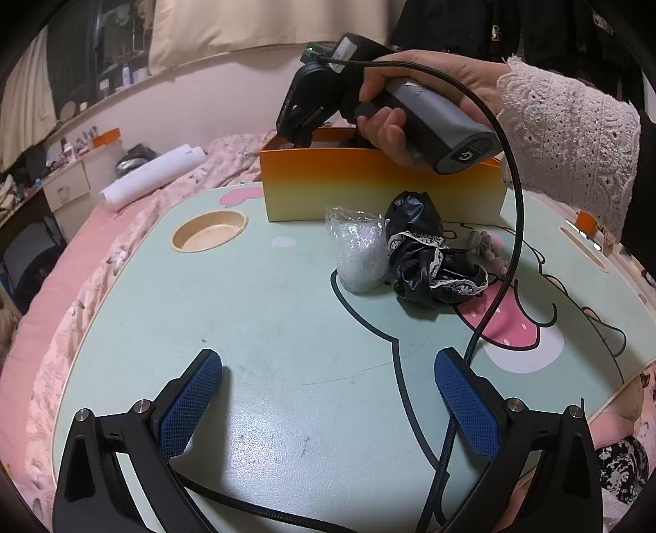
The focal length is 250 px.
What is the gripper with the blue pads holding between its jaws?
Nothing

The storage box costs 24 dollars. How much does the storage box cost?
The storage box costs 24 dollars.

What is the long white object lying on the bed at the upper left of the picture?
It is a white roll that looks like rolled-up paper or sheet material.

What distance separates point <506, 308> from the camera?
0.139 m

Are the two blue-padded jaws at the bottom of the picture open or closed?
Open

